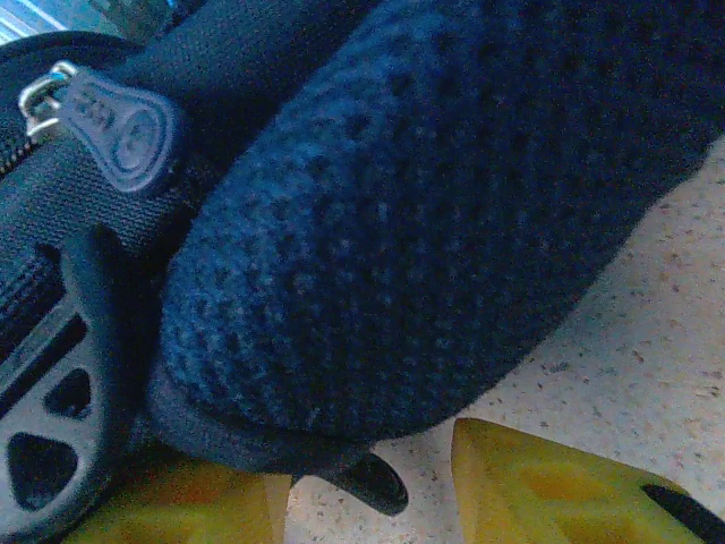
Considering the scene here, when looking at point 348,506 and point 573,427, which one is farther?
point 348,506

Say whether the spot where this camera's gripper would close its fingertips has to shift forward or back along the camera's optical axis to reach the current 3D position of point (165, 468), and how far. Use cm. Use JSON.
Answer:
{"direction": "back", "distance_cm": 2.4}

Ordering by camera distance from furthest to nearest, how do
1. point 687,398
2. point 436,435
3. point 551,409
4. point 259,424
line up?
point 436,435 → point 551,409 → point 687,398 → point 259,424

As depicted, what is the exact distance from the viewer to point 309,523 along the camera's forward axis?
0.214 meters

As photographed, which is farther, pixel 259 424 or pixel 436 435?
pixel 436 435

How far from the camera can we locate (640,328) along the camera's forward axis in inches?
5.84

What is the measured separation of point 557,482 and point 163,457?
2.49 inches

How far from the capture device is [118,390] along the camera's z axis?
52mm

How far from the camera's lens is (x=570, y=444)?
14.7 centimetres

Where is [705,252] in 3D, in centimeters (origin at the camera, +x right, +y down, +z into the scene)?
(11.3, -0.8, 14.5)

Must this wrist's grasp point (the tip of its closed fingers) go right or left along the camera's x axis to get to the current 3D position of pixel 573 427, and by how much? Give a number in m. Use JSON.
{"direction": "right", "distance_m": 0.069}

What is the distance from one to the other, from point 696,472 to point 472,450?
0.089 m

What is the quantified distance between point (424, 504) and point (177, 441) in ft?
0.482

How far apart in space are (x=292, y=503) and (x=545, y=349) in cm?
15.1

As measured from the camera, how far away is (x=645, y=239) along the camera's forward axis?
16.2 cm

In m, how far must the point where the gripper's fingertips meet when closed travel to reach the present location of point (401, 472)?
0.110

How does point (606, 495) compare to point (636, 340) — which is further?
point (636, 340)

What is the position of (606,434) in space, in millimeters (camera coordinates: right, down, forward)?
(78, 51, 141)

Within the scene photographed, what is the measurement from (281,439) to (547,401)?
0.427 ft

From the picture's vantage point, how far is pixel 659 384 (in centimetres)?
13.7

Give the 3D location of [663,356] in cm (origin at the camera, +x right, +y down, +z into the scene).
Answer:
(9.5, 2.5, 13.9)

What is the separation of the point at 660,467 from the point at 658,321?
46 millimetres

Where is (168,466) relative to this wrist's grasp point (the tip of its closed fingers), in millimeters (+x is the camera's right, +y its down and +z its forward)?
(-32, -5, -23)

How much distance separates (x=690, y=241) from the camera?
15.0cm

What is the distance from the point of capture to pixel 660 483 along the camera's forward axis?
0.063 metres

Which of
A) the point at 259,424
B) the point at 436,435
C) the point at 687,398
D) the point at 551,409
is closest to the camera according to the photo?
the point at 259,424

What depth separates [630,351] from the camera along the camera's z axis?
147 mm
